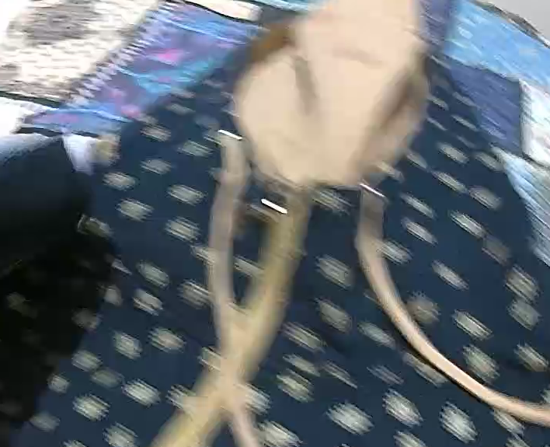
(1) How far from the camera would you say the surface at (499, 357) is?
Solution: 19 centimeters
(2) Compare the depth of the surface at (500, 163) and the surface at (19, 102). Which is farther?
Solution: the surface at (19, 102)
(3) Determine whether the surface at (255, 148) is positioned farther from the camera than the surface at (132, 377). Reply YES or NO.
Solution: YES
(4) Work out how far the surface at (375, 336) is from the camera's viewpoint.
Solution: 20 centimeters
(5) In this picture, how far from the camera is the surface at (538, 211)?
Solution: 28 centimeters
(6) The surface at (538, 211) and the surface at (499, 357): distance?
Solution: 14 centimeters
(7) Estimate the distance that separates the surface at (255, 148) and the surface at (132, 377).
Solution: 14 centimeters
